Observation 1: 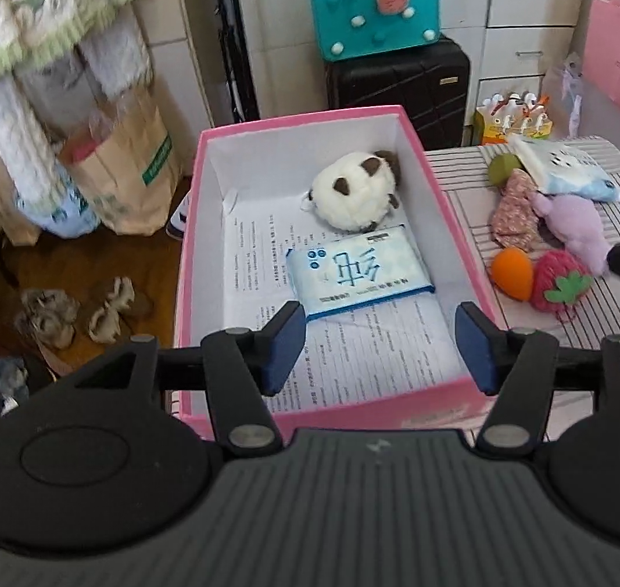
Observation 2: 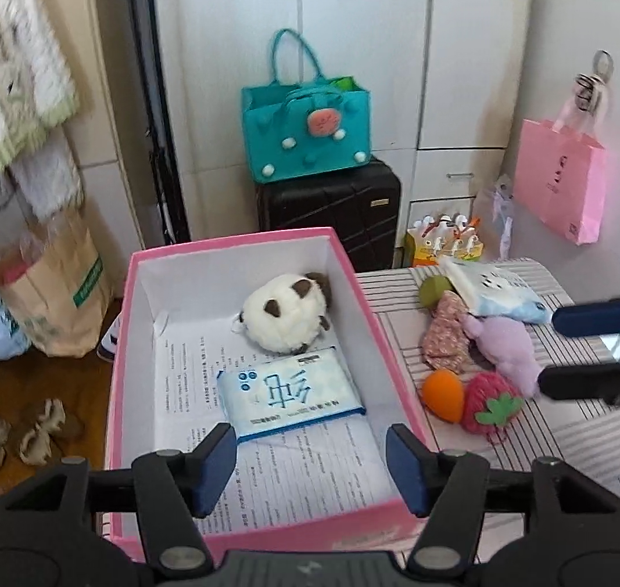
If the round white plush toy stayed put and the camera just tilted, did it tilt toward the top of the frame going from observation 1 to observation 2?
yes
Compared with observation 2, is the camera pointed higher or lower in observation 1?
lower
